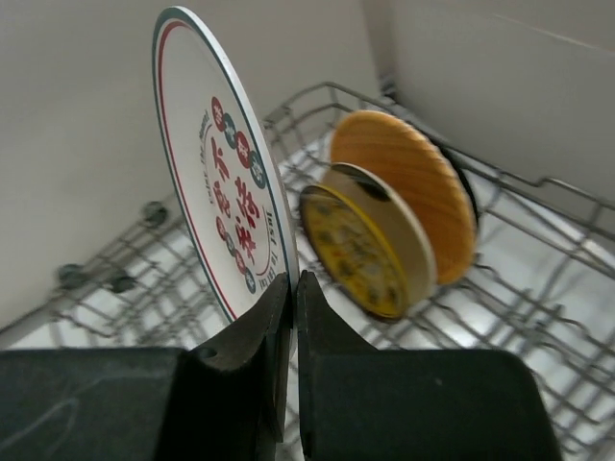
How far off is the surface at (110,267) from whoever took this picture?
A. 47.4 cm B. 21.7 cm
A. 47.4 cm
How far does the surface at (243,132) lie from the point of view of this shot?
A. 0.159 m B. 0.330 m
A. 0.159 m
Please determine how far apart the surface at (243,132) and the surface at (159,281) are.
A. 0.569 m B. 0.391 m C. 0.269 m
B. 0.391 m
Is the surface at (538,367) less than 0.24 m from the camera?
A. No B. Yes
A. No
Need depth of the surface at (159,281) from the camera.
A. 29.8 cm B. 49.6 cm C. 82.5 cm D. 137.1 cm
B. 49.6 cm
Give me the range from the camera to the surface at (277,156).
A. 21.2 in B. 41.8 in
A. 21.2 in
